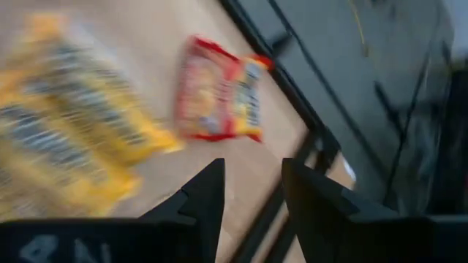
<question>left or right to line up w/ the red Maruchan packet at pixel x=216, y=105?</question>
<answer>That's left.</answer>
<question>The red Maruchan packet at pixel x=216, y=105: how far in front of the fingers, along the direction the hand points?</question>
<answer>19.8 cm from the fingertips.</answer>
